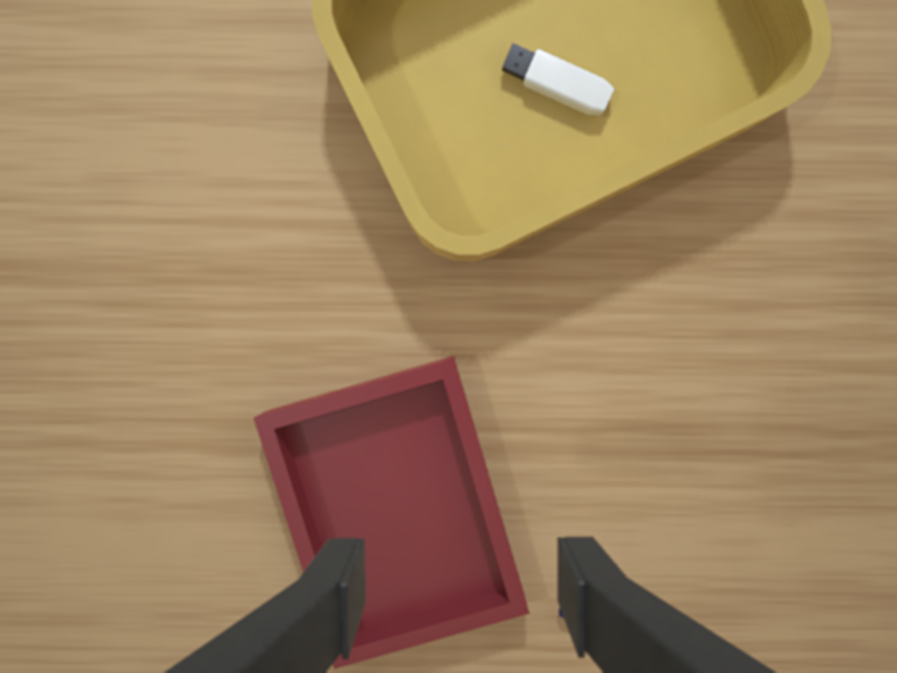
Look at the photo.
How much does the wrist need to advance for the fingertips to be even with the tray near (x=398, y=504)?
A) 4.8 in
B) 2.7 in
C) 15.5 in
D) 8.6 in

A)

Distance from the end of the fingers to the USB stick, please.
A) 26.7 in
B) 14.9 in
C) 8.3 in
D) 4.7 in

C)

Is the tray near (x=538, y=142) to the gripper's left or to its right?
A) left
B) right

B)

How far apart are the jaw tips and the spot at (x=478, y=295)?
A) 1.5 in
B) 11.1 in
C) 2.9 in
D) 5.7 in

D)

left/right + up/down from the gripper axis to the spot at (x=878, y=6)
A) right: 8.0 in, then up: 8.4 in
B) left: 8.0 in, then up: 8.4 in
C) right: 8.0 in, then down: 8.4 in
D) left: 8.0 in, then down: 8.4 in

A)

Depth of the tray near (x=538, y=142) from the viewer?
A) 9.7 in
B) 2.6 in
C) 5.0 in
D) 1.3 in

A)

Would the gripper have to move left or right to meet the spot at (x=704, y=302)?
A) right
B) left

A)

